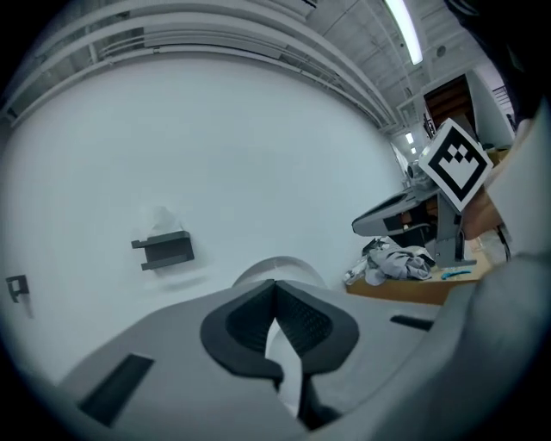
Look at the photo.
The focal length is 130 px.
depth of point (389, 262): 48 cm.
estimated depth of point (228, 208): 51 cm.
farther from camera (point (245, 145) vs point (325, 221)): Point (325, 221).
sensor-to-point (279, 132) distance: 71 cm.
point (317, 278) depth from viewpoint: 38 cm.
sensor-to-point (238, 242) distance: 50 cm.
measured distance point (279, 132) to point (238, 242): 68 cm.
